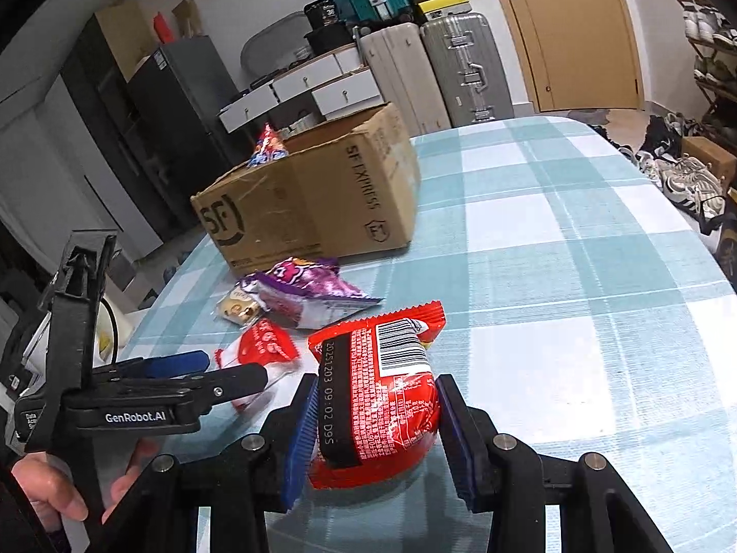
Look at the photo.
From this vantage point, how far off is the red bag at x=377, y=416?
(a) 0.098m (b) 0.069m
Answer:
(a) 0.098m
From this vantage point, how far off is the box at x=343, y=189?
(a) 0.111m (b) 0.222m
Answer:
(b) 0.222m
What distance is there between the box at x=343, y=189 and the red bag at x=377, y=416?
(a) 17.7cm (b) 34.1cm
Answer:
(a) 17.7cm
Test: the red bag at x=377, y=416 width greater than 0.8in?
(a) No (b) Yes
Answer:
(b) Yes
